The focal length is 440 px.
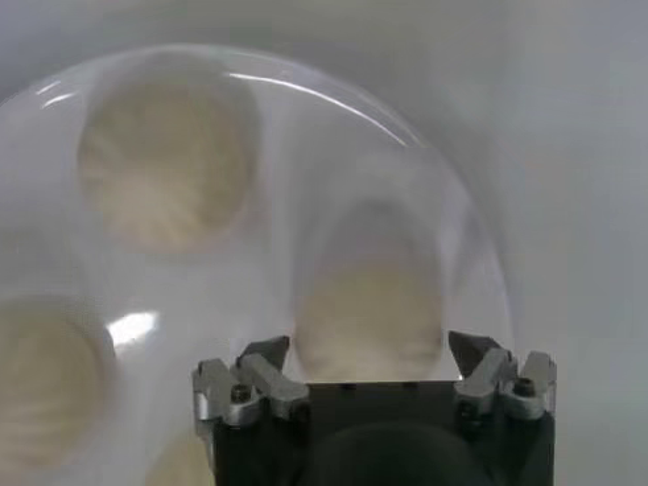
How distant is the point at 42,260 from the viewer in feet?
0.760

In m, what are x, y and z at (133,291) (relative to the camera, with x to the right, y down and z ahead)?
(-0.101, 0.026, 0.240)

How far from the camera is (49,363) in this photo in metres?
0.225

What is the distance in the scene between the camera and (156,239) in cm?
24.0

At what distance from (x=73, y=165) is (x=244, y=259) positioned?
0.317 feet

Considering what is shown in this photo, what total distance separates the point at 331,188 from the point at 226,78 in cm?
7.9

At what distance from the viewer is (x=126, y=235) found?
0.783ft

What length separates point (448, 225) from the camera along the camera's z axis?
24.3cm

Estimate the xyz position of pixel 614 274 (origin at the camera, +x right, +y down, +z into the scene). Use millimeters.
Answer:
(192, 20, 270)

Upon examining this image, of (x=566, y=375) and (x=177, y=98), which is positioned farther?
(x=566, y=375)

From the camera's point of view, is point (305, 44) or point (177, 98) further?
point (305, 44)

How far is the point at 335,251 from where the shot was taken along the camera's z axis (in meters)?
0.249

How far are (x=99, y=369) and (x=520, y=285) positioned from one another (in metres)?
0.246

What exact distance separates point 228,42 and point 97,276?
0.148 metres

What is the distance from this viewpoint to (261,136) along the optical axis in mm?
241

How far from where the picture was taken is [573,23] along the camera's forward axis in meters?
0.274

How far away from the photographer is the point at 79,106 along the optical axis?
0.732ft

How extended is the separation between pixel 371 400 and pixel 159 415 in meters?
0.141

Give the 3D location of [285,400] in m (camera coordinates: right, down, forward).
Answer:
(-0.013, 0.054, 0.148)

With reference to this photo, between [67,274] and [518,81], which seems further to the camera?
[518,81]

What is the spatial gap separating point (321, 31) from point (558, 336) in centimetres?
23.9
